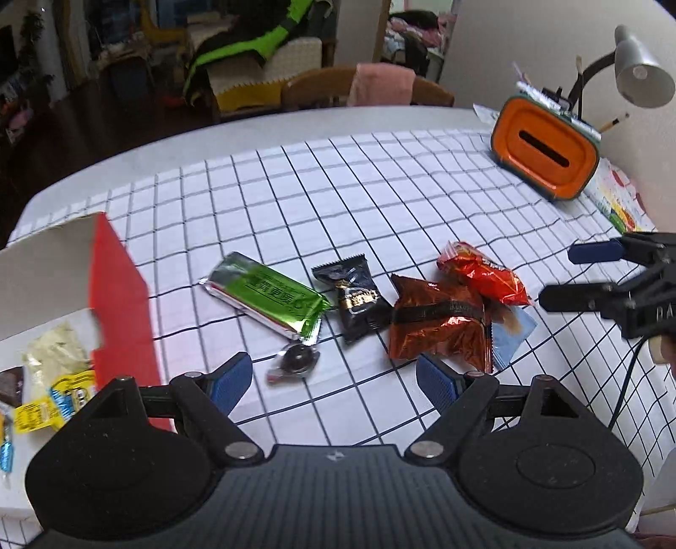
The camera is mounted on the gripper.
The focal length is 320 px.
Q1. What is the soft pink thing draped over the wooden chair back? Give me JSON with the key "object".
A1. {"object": "a cloth or towel"}

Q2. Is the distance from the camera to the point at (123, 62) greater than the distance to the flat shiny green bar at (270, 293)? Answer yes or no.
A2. yes

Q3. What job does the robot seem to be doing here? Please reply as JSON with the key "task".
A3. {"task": "sorting or packing wrapped snacks between the table and a box"}

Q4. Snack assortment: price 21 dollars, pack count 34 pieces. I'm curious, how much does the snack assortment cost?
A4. 21 dollars

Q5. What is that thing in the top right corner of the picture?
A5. It is a desk lamp with a silver-grey shade.

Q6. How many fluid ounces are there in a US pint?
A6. There are 16 US fluid ounces in a US pint.

